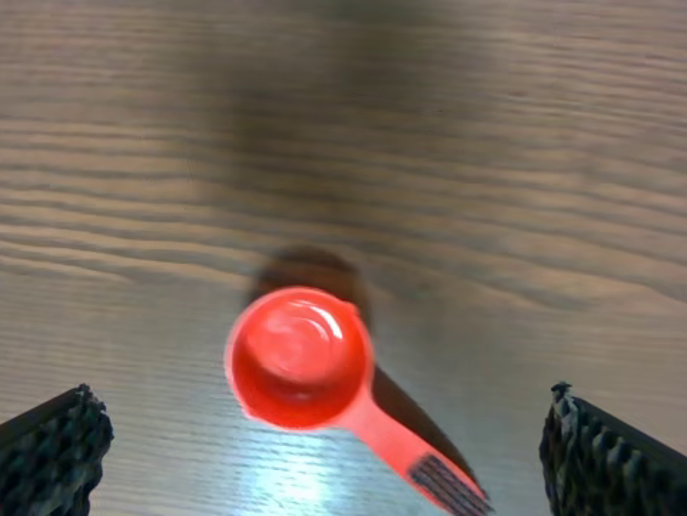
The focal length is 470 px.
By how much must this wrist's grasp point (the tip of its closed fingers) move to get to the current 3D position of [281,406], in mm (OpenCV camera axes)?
(-25, 35, 121)

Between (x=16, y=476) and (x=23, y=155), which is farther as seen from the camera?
(x=23, y=155)

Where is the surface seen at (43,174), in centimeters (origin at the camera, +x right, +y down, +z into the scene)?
(-15.6, -4.4, 23.6)

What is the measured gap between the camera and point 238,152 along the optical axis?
237 millimetres

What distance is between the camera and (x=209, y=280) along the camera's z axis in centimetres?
23.5

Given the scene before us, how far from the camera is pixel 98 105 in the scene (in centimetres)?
23.7

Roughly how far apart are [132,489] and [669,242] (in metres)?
0.301

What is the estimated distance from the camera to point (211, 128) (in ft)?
0.779

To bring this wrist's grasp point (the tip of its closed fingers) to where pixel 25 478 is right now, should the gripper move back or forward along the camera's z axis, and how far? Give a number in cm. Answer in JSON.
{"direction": "back", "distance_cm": 2.3}

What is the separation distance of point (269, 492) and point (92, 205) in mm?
173

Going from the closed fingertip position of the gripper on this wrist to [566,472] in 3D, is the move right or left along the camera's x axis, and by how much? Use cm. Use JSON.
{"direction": "right", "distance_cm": 4.8}

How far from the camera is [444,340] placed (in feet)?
0.776

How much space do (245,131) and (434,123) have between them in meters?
0.097

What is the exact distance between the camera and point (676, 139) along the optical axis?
24.1cm

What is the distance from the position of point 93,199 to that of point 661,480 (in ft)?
0.822

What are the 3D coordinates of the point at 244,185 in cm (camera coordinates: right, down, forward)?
(-5.1, -3.7, 23.7)

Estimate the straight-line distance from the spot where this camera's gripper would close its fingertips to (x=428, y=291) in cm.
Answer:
15.0

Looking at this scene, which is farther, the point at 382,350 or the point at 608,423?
the point at 382,350

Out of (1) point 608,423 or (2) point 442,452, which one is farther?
(2) point 442,452

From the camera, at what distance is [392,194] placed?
0.238 m

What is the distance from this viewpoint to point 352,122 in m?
0.238

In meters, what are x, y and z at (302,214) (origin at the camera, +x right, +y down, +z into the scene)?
(-0.021, -0.022, 0.237)

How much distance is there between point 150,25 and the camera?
0.238m

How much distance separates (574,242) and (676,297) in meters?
0.058
